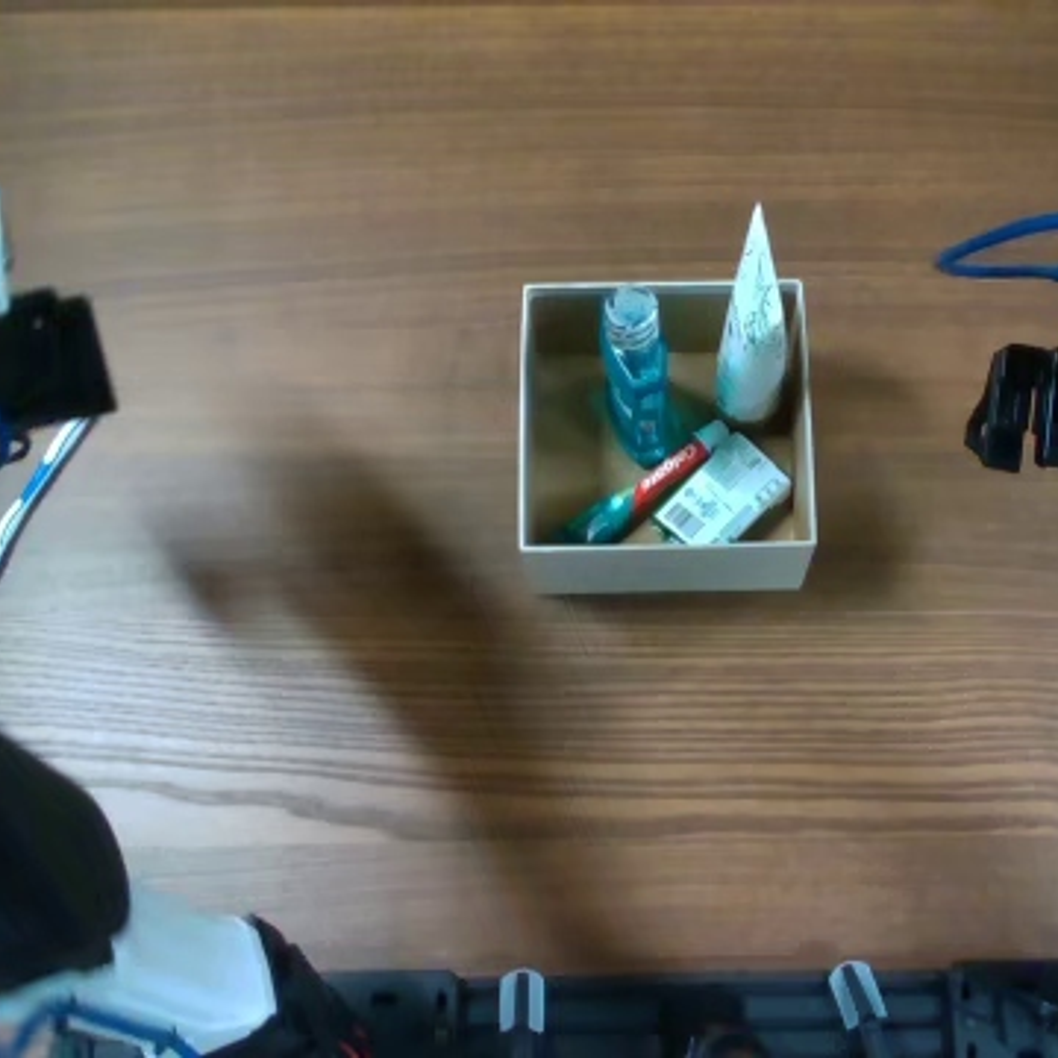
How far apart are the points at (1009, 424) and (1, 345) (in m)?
0.510
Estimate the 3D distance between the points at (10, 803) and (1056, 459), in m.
0.508
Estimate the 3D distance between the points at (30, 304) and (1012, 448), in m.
0.525
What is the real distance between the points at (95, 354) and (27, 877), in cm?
37.2
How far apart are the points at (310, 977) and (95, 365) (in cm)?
35.0
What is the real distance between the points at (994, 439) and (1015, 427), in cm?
1.2
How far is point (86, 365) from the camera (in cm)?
72.6
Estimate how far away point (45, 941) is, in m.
0.451
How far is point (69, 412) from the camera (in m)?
0.703
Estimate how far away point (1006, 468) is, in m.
0.719
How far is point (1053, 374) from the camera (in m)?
0.701
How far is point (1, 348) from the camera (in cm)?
64.8
